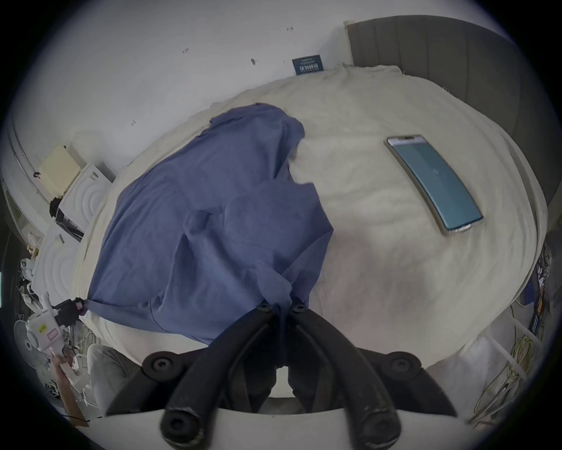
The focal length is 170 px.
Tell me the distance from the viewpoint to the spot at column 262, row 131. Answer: about 27.2 centimeters
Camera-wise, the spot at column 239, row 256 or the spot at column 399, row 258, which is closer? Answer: the spot at column 399, row 258
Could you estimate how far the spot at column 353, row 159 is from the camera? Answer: about 19.7 centimeters
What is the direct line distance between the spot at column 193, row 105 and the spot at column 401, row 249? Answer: about 125.2 centimeters
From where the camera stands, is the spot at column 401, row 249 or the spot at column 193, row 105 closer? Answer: the spot at column 401, row 249
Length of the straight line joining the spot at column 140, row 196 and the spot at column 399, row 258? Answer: about 54.7 centimeters
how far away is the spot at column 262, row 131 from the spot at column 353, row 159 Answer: about 17.1 centimeters
